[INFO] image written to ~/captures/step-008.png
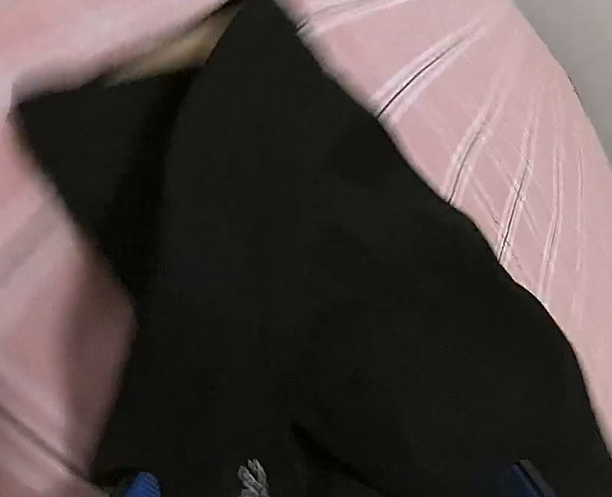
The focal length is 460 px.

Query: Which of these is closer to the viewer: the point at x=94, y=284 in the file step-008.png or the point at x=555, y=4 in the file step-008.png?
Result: point at x=94, y=284 in the file step-008.png
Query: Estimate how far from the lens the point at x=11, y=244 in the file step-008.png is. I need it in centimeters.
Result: 11.5
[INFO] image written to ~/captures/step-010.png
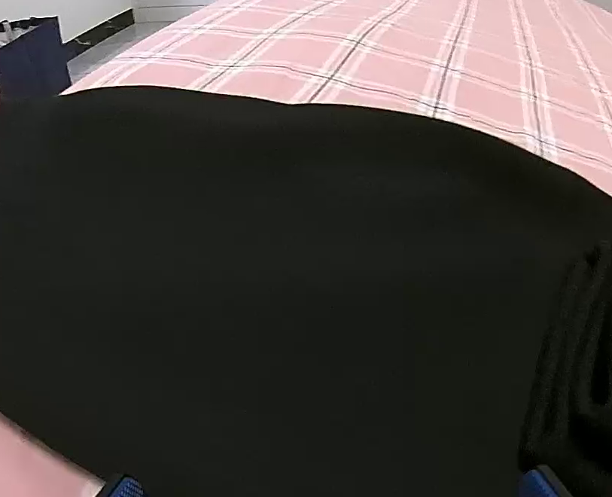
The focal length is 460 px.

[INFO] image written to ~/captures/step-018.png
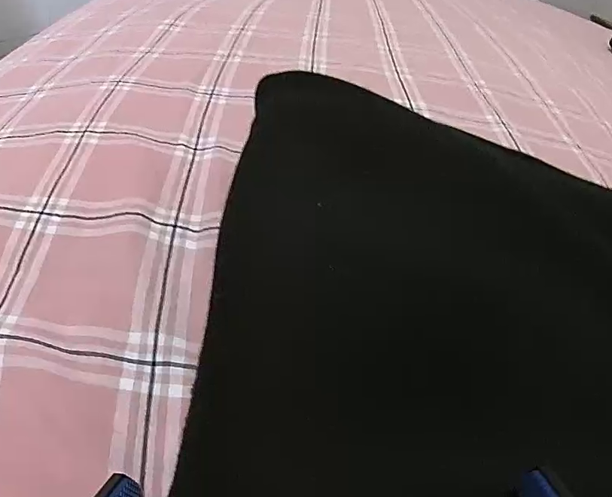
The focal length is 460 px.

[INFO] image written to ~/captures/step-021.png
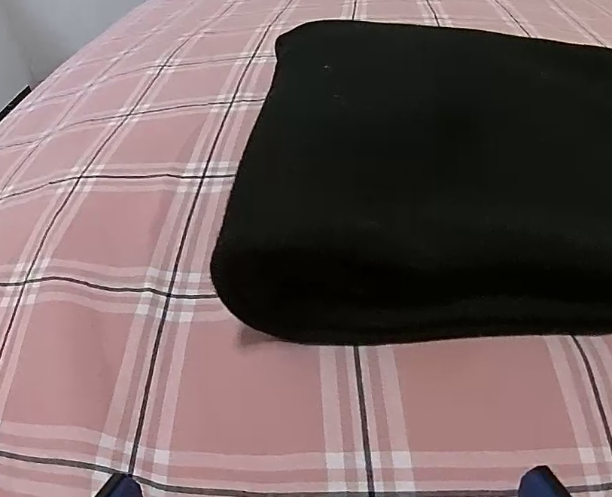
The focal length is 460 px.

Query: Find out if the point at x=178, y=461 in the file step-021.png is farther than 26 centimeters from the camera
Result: no
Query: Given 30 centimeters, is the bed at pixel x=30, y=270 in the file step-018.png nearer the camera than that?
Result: yes
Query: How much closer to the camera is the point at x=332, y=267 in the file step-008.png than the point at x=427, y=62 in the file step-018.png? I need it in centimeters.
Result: 31.3
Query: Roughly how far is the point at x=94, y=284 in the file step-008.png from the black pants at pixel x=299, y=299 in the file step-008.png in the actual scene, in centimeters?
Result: 7.5
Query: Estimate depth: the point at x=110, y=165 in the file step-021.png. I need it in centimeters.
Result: 27.8
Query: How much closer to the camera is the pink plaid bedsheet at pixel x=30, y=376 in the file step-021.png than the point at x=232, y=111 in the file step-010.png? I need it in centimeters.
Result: 10.8
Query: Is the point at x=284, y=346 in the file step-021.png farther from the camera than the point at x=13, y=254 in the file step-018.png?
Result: no
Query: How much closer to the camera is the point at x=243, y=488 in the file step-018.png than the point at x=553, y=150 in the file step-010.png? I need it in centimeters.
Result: 17.8
